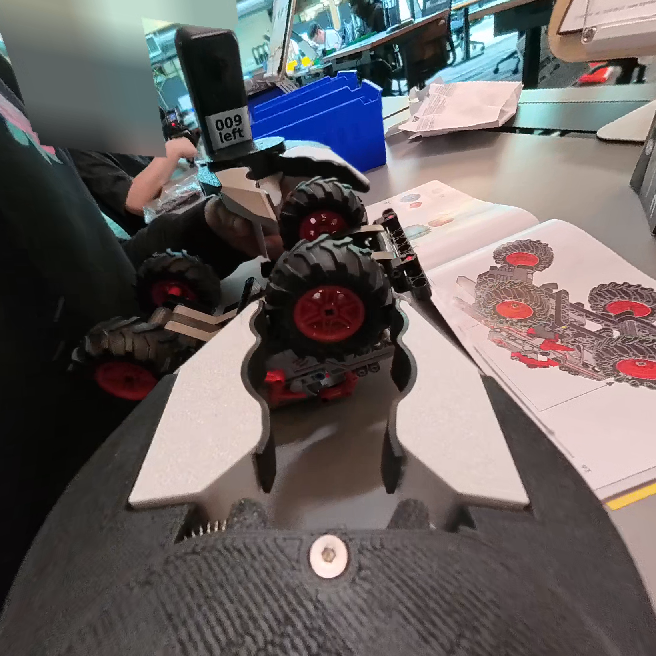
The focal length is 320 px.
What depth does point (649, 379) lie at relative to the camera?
166 mm

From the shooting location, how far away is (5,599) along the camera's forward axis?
0.150 metres

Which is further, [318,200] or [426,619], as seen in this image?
[318,200]

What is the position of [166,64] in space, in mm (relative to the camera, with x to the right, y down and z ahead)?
(-2142, -3490, 4323)

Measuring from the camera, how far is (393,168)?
524mm

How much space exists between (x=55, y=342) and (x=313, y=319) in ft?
0.624

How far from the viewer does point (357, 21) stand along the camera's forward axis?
3855 mm

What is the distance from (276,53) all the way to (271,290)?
1.442 meters

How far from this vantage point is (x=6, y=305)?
0.623ft

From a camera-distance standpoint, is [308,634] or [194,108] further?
[194,108]

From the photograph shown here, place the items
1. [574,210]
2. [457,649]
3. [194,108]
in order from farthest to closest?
[574,210], [194,108], [457,649]

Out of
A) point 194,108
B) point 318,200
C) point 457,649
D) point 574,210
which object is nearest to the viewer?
point 457,649

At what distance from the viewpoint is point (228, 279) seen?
1.336 ft

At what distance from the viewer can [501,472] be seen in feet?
0.215

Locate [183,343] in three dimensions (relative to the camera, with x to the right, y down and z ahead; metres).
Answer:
(-0.084, 0.009, 0.188)

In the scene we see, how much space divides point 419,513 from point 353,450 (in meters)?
0.136

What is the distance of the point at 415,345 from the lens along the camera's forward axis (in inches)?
4.02

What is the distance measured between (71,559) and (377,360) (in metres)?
0.142

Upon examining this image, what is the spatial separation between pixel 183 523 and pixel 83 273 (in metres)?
0.254

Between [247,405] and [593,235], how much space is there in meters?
0.308

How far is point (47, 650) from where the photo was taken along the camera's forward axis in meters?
0.043

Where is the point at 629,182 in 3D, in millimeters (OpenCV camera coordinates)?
(272, -131, 291)
